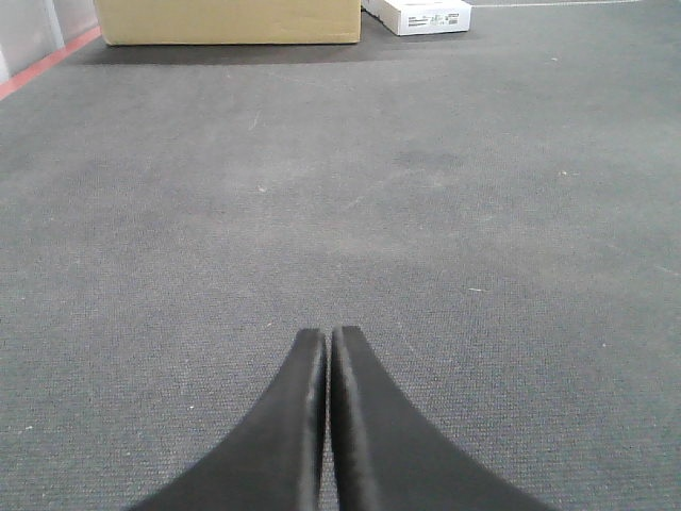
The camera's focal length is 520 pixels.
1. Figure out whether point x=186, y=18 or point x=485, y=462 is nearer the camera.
point x=485, y=462
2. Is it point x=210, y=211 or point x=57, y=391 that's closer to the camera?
point x=57, y=391
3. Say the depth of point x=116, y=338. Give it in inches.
12.8
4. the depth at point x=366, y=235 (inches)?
16.3
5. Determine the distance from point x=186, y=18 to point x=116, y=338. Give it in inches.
29.6
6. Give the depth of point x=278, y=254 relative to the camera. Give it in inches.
15.5
